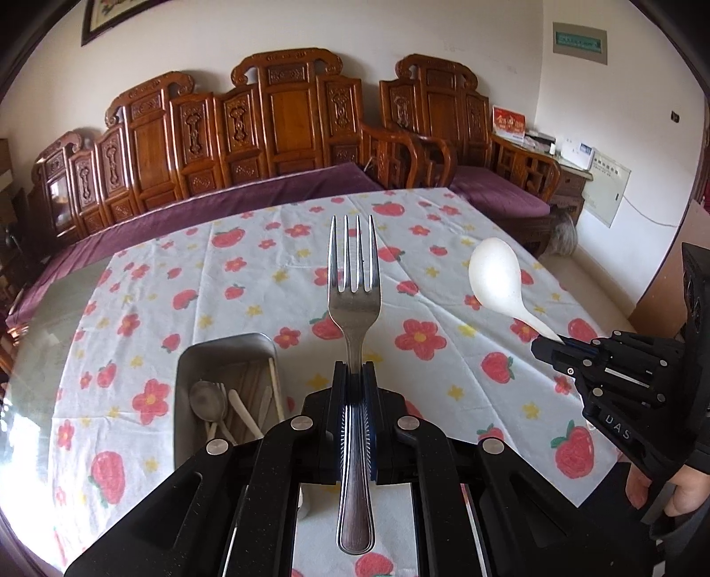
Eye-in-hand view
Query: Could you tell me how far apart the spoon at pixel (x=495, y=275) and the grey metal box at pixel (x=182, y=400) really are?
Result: 0.327m
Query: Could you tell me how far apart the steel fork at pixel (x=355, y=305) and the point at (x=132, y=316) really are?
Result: 0.481m
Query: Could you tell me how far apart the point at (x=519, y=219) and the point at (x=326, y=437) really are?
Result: 1.196m
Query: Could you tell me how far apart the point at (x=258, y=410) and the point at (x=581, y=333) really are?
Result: 0.524m
